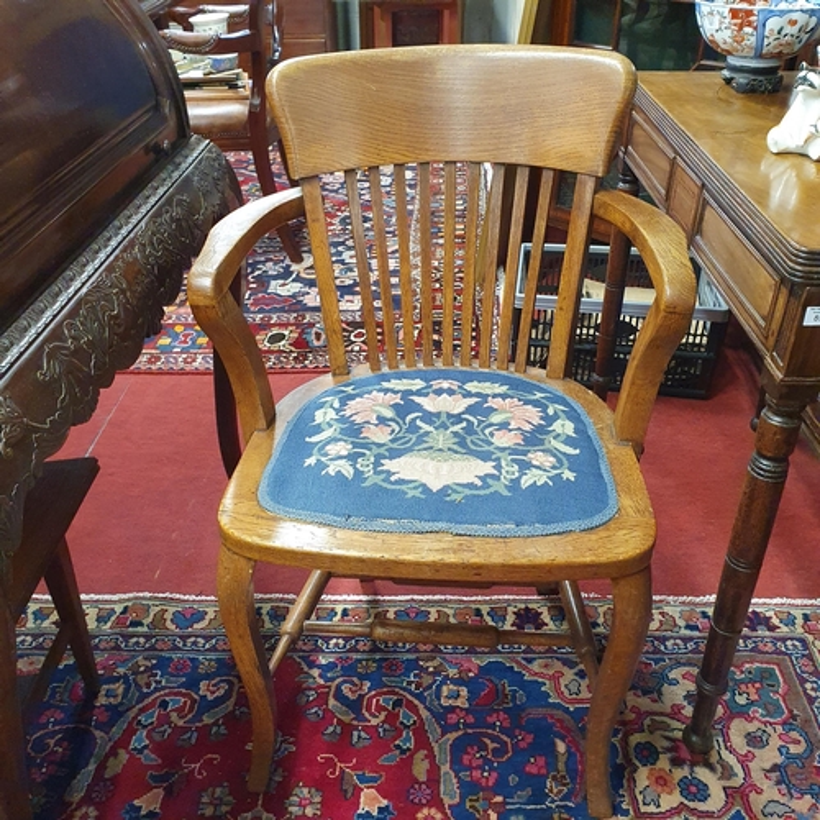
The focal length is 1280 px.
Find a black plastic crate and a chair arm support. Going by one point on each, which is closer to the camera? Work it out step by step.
Black plastic crate: pixel (630, 320), depth ≈ 256.3 cm
Chair arm support: pixel (663, 309), depth ≈ 150.4 cm
Compare the depths: 150.4 < 256.3
Closer: chair arm support
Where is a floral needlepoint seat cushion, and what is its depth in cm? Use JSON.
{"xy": [440, 458], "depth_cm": 161.4}
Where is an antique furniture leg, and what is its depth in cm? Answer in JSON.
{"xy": [743, 560], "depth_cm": 161.1}
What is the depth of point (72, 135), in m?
1.61
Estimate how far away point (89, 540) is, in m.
2.21
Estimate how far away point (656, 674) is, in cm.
193.2
